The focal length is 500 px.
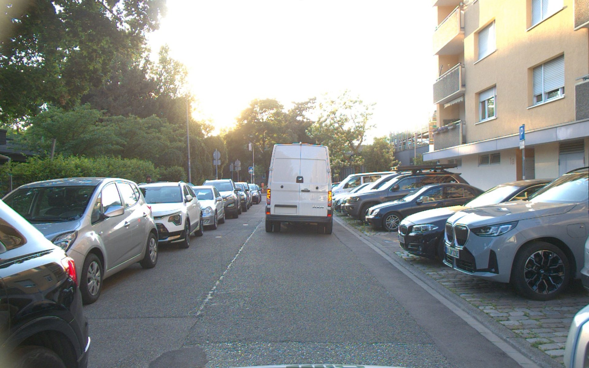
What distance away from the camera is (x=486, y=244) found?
6.58 metres

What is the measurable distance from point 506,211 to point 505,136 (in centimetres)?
1323

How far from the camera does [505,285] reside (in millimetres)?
6984

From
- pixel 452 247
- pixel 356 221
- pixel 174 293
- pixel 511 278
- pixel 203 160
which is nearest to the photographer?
pixel 511 278

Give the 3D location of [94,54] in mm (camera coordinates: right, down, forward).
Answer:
(-5361, -3166, 12989)

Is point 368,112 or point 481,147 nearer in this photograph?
point 481,147

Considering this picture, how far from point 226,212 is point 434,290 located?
13.3 metres

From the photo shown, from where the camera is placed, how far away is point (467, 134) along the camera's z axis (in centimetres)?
2483

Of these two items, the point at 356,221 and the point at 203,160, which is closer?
the point at 356,221

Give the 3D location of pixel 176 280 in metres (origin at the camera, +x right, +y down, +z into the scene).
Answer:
(-1.92, 1.48, 7.75)

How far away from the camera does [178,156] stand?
1636 inches

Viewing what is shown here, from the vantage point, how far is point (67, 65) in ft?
53.6

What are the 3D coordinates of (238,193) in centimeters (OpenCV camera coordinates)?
(-277, 52, 2239)

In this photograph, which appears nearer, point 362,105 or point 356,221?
point 356,221

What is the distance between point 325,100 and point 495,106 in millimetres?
42622

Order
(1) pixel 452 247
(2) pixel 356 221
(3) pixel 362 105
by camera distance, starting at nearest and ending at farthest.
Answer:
(1) pixel 452 247
(2) pixel 356 221
(3) pixel 362 105

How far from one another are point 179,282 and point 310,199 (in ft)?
22.7

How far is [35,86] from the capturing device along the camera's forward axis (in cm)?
1364

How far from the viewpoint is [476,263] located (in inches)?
269

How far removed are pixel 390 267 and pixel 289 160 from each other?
5709mm

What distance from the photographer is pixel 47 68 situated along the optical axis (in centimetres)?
1571

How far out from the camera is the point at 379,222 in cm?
1585

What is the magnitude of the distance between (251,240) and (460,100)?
17208 millimetres
